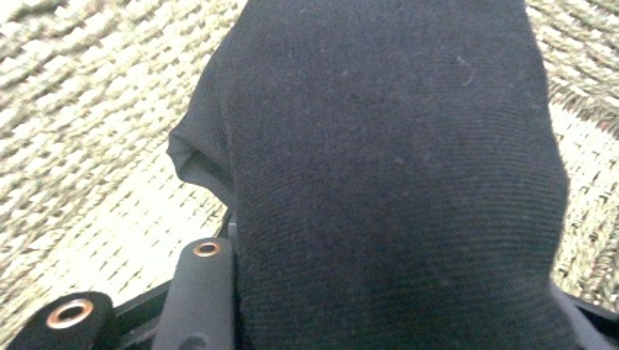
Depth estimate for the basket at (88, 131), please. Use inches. 6.3 inches
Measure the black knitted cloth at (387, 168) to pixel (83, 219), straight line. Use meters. 0.199 meters
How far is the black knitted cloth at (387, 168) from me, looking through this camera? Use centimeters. 5.8 centimeters
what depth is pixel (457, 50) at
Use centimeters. 6.6 centimeters
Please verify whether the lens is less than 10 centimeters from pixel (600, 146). nope
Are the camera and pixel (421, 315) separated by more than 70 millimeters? nope
